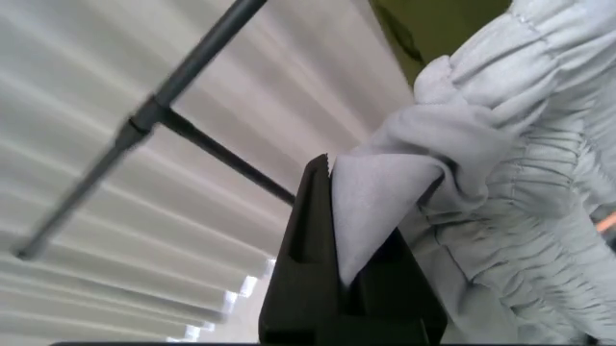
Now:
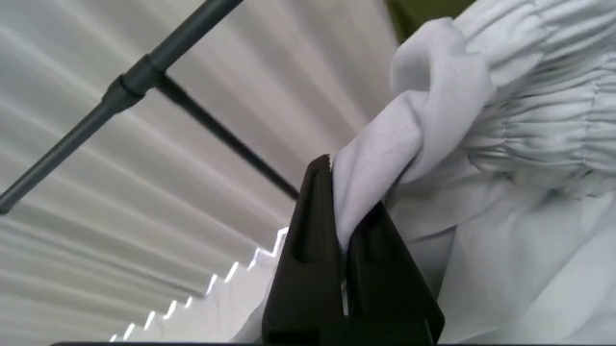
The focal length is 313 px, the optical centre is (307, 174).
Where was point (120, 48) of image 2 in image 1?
[120, 82]
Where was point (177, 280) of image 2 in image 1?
[193, 301]
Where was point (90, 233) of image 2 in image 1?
[104, 263]
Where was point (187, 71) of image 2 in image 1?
[185, 97]
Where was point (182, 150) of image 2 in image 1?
[187, 173]
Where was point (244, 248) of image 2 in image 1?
[256, 260]
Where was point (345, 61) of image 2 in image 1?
[336, 72]
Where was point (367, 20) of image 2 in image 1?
[354, 31]
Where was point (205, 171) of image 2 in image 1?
[211, 191]
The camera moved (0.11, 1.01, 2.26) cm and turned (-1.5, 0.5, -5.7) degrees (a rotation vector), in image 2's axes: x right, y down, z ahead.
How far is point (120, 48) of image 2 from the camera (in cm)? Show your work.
Match in image 1: (120, 82)
Lens distortion: small
Corrected for the turn = (120, 82) rotated by (1.5, -0.5, 5.7) degrees = (125, 54)
Parallax in y = 54 − 48 = 6 px, too small to triangulate
Depth by eye ≈ 88.8 cm
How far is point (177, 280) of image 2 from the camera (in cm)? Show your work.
Match in image 1: (193, 301)
Lens distortion: small
Corrected for the turn = (193, 301) rotated by (1.5, -0.5, 5.7) degrees = (179, 280)
Parallax in x = 179 − 177 = 2 px, too small to triangulate
Depth by eye ≈ 168.4 cm
